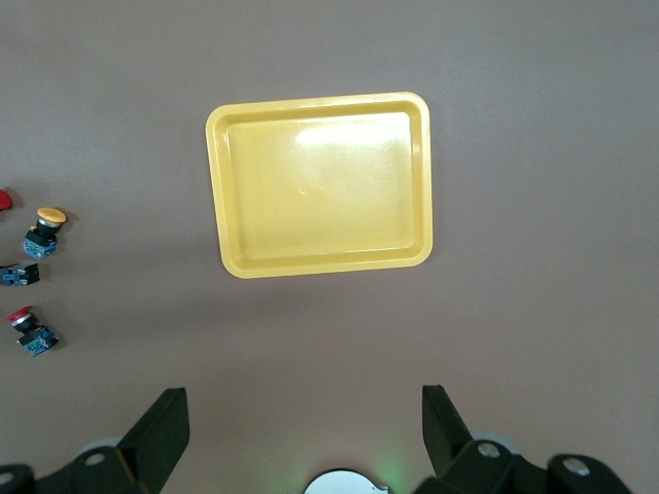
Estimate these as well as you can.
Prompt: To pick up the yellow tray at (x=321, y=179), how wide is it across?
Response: About 0.329 metres, judging by the image.

